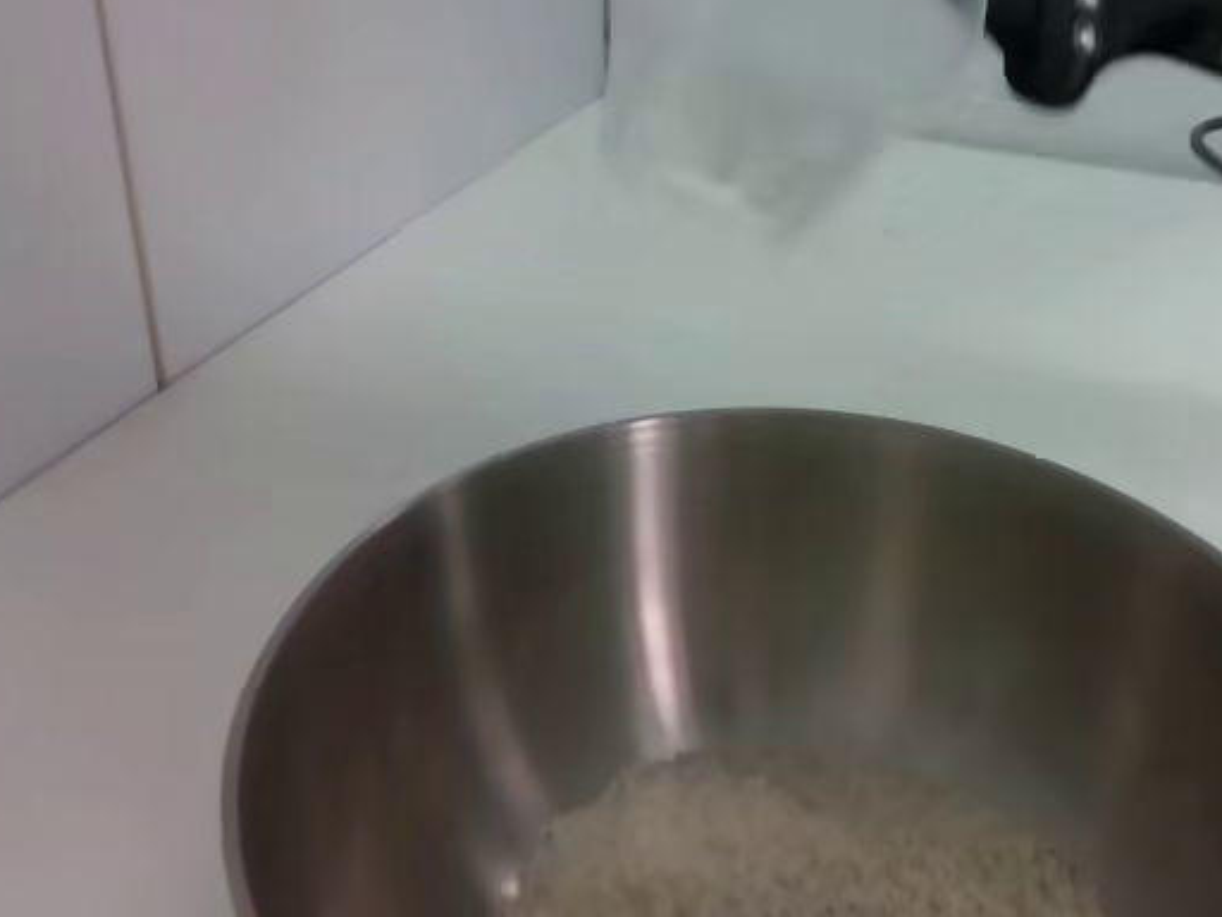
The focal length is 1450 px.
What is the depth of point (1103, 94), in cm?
78.9
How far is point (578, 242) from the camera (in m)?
0.69
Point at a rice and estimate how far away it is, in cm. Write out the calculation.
Pixel: (800, 858)
Edges: (547, 839), (1034, 839)
Size in the image = 1034 − 547 = 487 px
Actual size ≈ 12.1 cm
Distance from the camera = focal length × actual size / size in the image = 1450 × 12.1 / 487 = 36.0 cm
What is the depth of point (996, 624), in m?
0.38
